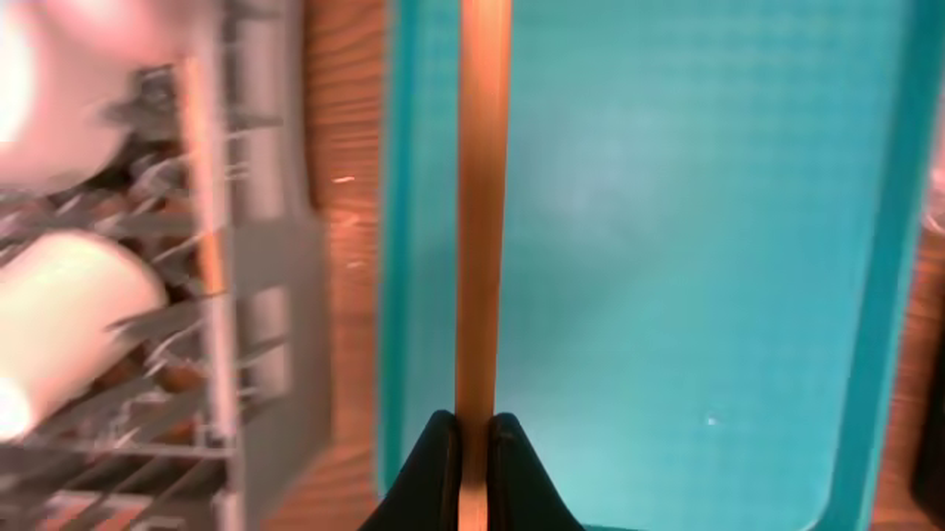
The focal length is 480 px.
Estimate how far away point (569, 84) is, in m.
0.288
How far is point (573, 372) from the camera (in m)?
0.307
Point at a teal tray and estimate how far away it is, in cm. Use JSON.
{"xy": [719, 130], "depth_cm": 28.4}
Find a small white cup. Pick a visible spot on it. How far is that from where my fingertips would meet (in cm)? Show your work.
Where the fingertips would meet: at (469, 436), depth ≈ 9.5 cm
Small white cup: at (64, 81), depth ≈ 22.3 cm
Ahead = object depth - fingertip depth = 22.3 - 9.5 = 12.8 cm
Right of the fingertips ≈ -19.2 cm
Down from the fingertips ≈ -12.1 cm
Straight-line distance = √(ahead² + right² + down²) = √(12.8² + (-19.2)² + (-12.1)²) = 26.1 cm
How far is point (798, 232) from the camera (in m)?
0.286
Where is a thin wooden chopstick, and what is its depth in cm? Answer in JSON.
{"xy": [488, 185], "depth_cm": 8.0}
